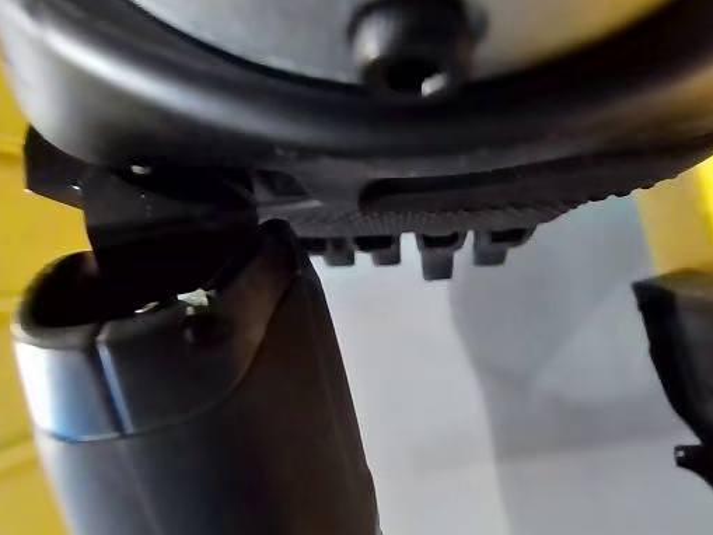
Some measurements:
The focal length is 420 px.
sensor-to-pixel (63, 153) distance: 0.065 m.
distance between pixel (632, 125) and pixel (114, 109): 0.063 m.
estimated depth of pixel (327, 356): 0.067 m.
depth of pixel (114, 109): 0.056 m.
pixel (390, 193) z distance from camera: 0.065 m.
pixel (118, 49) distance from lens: 0.058 m.
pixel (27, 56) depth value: 0.050 m.
